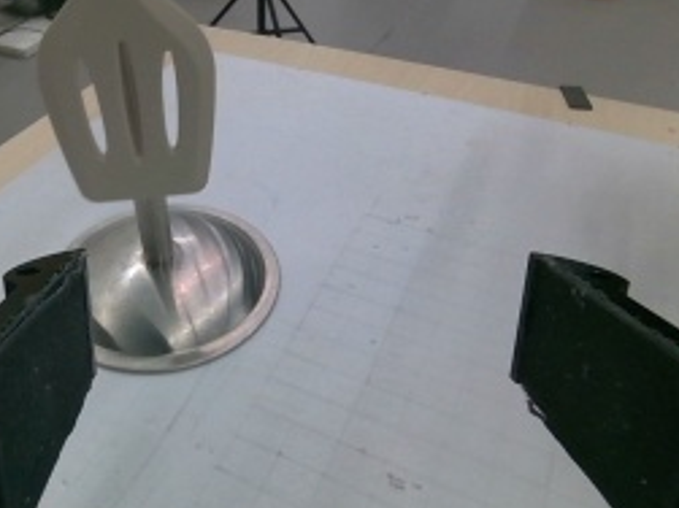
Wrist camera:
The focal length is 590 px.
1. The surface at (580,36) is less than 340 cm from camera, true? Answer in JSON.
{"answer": true}
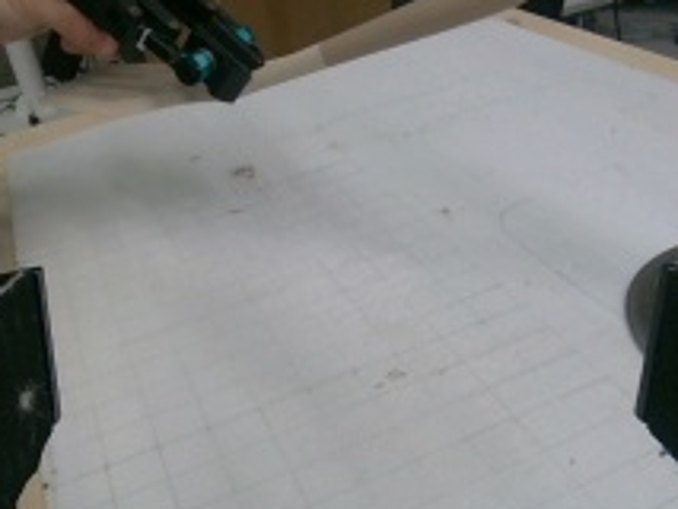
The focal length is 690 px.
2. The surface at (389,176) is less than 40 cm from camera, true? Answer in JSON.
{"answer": false}
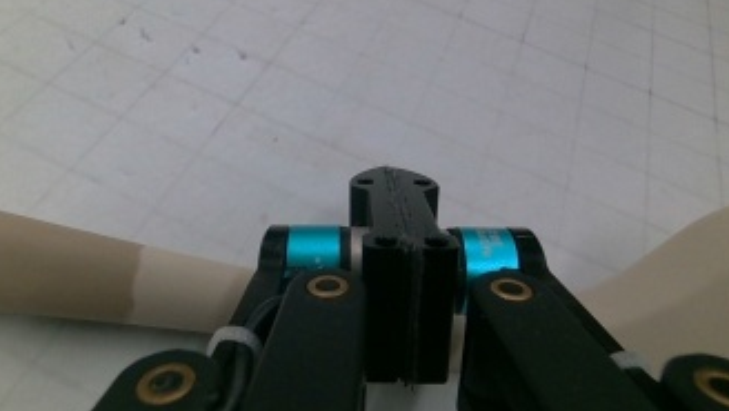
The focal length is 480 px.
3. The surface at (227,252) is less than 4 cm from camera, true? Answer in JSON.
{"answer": false}
